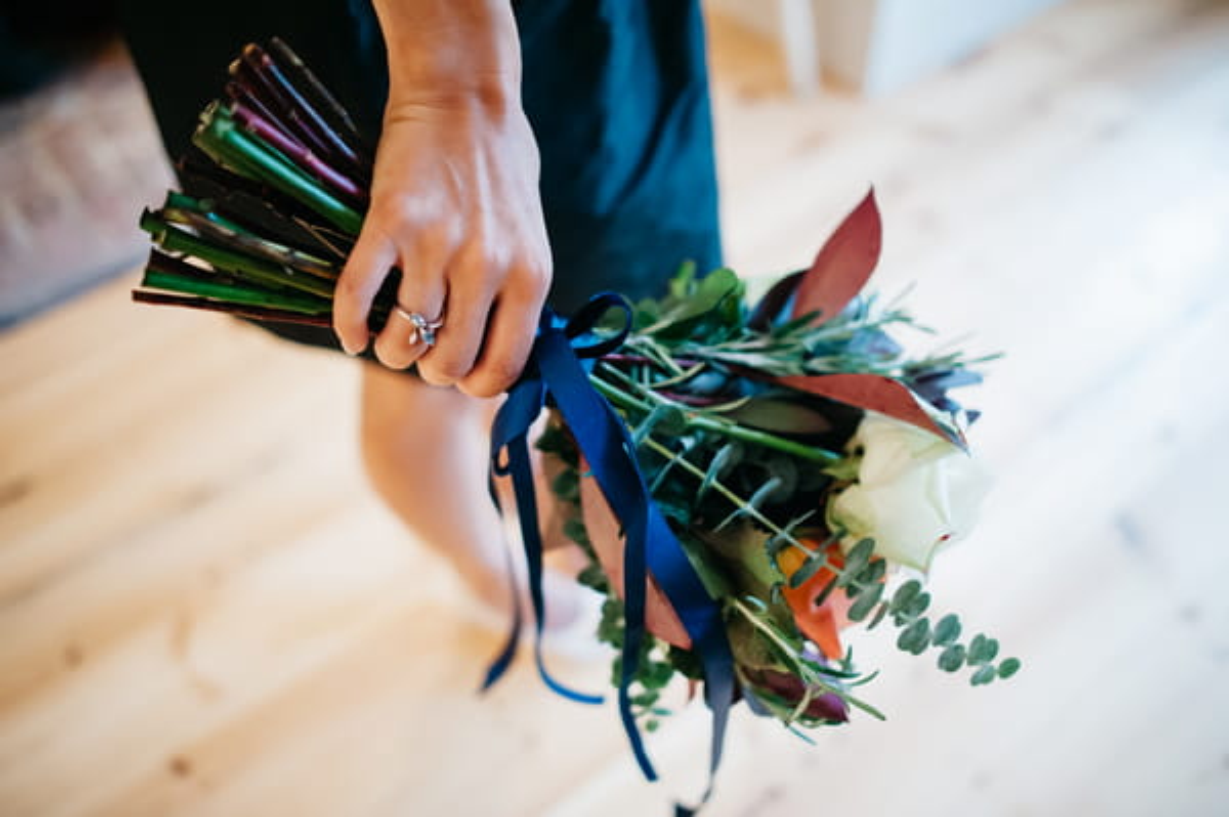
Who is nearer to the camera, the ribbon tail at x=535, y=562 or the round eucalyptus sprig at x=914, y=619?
The round eucalyptus sprig.
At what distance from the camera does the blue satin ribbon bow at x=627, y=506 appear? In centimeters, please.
Roughly 53.0 cm.
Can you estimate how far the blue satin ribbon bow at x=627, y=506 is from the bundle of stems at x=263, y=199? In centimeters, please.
Roughly 19.9 cm.
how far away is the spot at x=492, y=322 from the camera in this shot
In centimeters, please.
Roughly 51.2 cm.
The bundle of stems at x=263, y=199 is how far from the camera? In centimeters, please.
Roughly 49.9 cm.
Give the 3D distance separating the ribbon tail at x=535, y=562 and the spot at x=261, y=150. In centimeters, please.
Roughly 25.2 cm.
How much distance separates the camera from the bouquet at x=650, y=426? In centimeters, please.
Roughly 55.6 cm.
